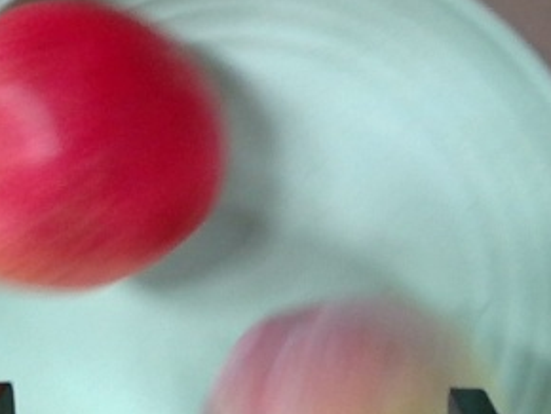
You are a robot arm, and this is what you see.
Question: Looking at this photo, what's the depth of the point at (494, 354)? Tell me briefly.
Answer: The point at (494, 354) has a depth from the camera of 228 millimetres.

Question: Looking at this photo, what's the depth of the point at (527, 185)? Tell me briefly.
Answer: The point at (527, 185) has a depth from the camera of 215 millimetres.

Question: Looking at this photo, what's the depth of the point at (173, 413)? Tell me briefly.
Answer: The point at (173, 413) has a depth from the camera of 253 millimetres.

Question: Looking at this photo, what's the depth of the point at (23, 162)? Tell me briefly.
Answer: The point at (23, 162) has a depth from the camera of 170 millimetres.

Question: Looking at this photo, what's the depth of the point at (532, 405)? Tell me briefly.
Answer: The point at (532, 405) has a depth from the camera of 227 millimetres.

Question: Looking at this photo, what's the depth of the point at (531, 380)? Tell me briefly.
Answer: The point at (531, 380) has a depth from the camera of 226 millimetres.

